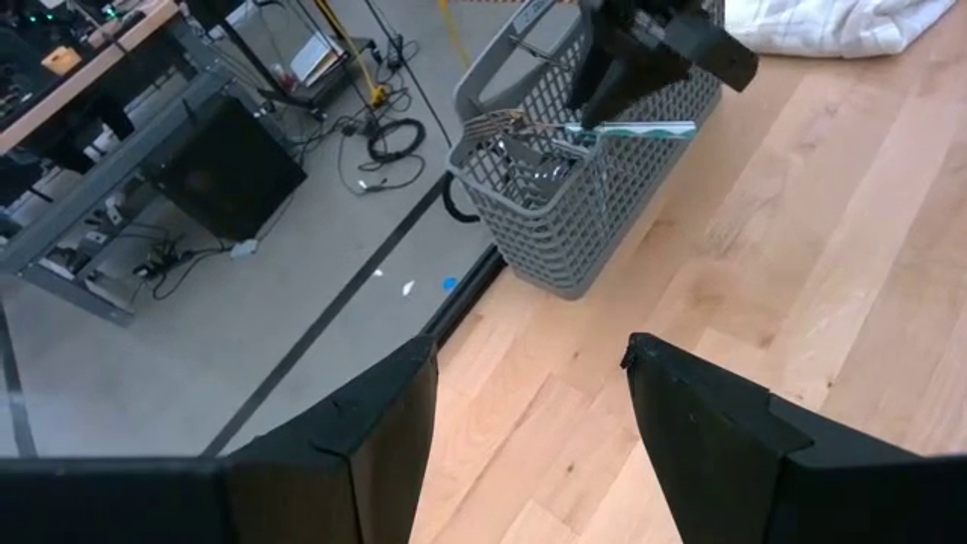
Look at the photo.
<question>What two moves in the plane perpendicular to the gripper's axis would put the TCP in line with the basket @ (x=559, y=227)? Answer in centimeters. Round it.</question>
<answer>Right: 5 cm, down: 4 cm.</answer>
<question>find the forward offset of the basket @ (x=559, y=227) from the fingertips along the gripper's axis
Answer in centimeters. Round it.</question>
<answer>Approx. 29 cm.</answer>
